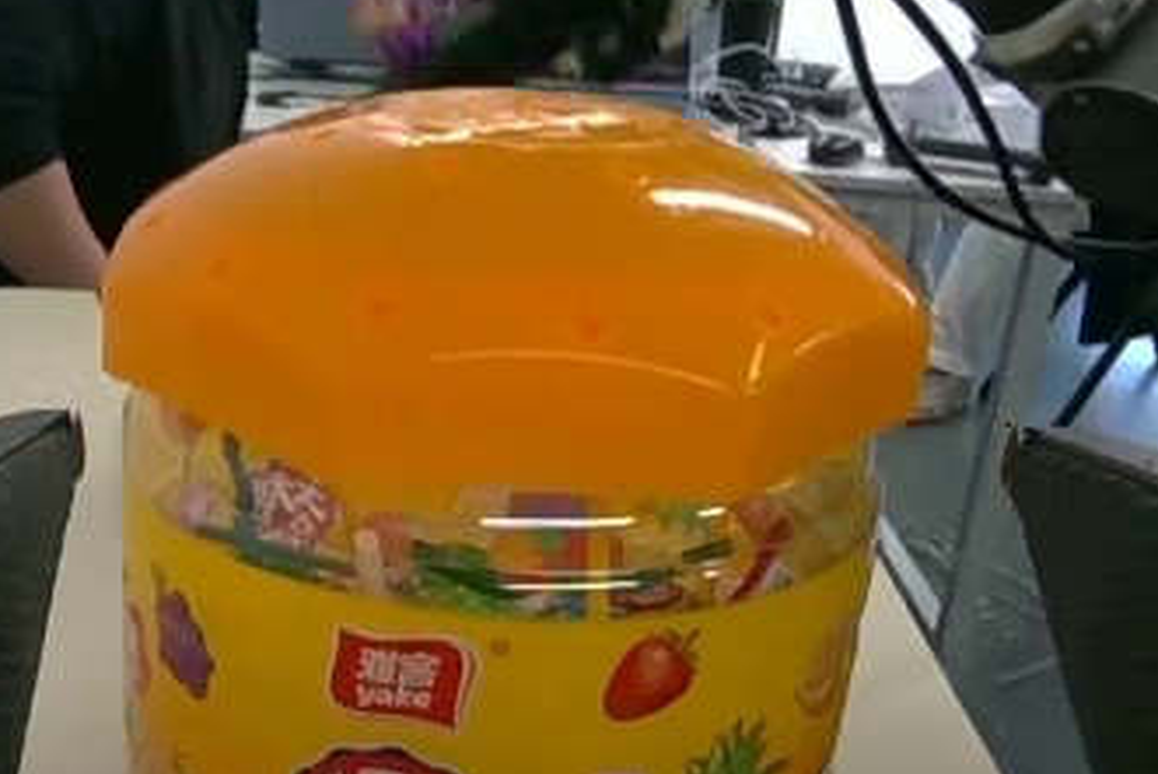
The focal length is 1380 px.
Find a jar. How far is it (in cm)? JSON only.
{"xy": [393, 544], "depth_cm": 19.3}
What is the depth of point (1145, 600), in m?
0.083
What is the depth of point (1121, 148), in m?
0.460
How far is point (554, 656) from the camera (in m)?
0.195
